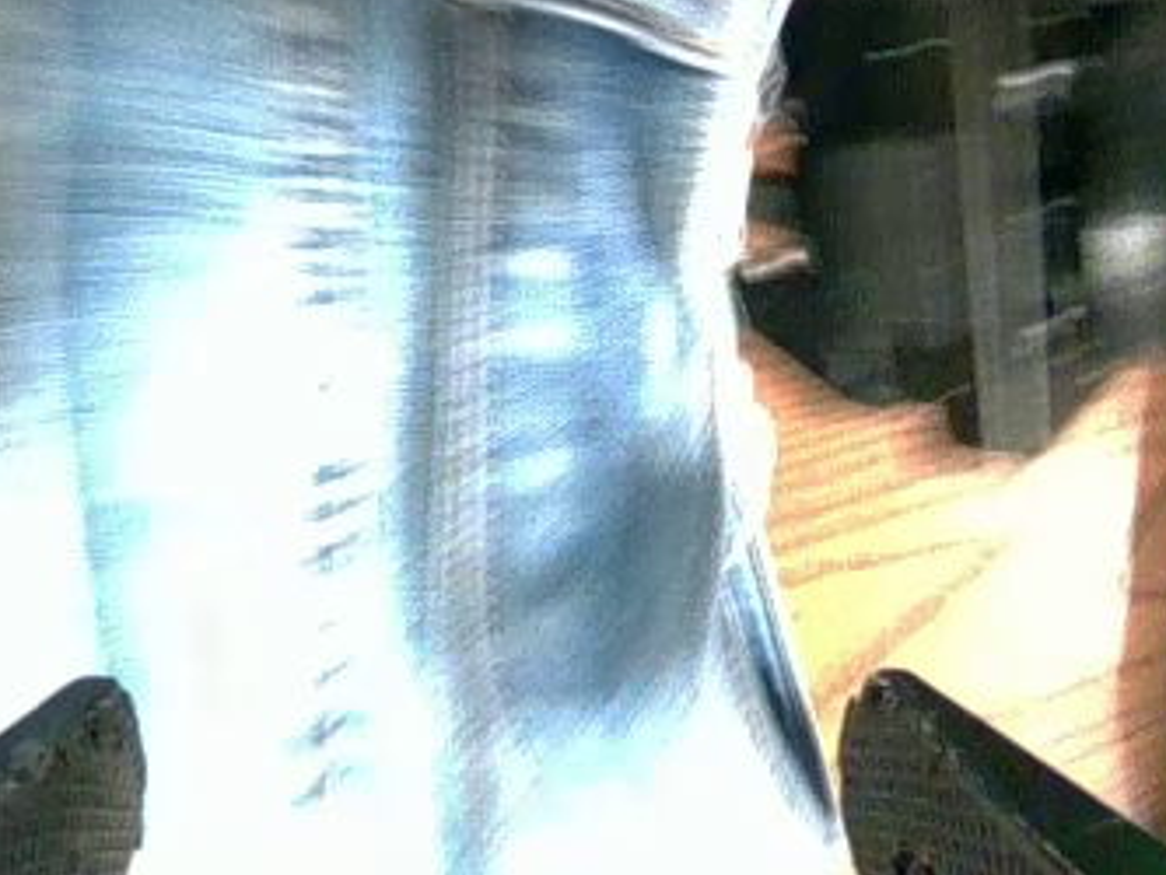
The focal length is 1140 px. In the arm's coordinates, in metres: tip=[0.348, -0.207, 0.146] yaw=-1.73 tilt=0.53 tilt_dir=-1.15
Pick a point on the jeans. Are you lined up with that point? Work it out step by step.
Jeans: pixel (61, 103)
Spot straight below the gripper: (159, 378)
Offset right in the picture ≈ -0.016 m
Offset up in the picture ≈ 0.054 m
Picture right, in the arm's axes = (cos(yaw), sin(yaw)) = (cos(-1.73), sin(-1.73)) = (-0.159, -0.987)
Picture up, in the arm's axes = (-sin(yaw), cos(yaw)) = (0.987, -0.159)
Move = offset right × picture right + offset up × picture up = -0.016 × (-0.159, -0.987) + 0.054 × (0.987, -0.159) = (0.056, 0.007) m
Goal = tip + move = (0.348, -0.207) + (0.056, 0.007) = (0.404, -0.200) m
Length of the move = √(0.056² + 0.007²) = 0.056 m
Lined up (within 0.02 m)? 0.056 ≥ 0.02, so no
